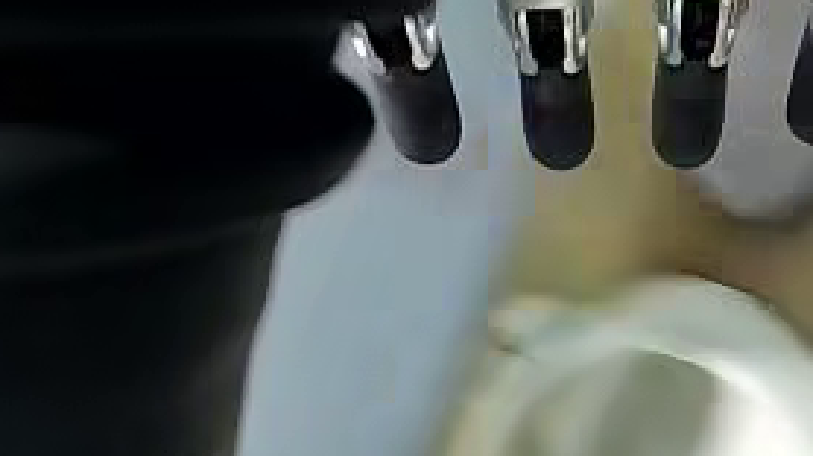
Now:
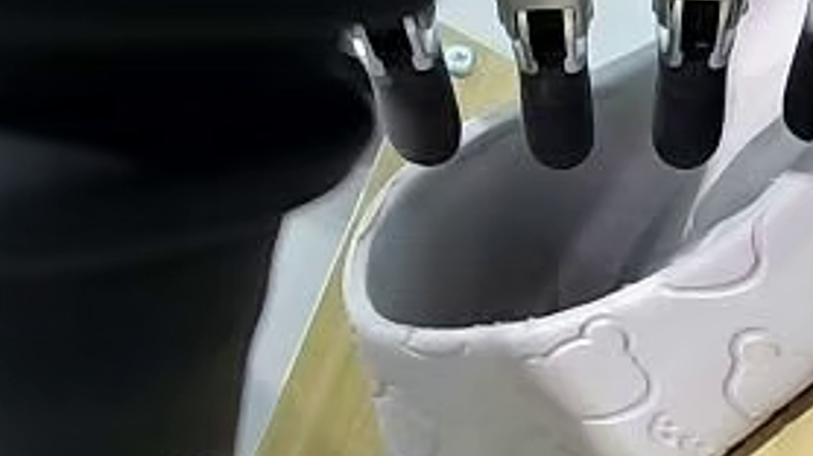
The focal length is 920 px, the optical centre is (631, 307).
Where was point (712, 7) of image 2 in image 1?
on the gripper
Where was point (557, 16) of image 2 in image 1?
on the gripper
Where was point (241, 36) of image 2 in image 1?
on the gripper
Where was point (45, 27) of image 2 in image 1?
on the gripper
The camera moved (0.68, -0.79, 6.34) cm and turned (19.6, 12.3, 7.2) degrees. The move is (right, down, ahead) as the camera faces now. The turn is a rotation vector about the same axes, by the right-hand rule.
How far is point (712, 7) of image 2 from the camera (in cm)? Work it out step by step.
Match in image 1: it moves with the camera, so can't triangulate
Depth by eye ~ 13.3 cm
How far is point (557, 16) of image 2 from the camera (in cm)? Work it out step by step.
Match in image 1: it moves with the camera, so can't triangulate
Depth by eye ~ 13.8 cm
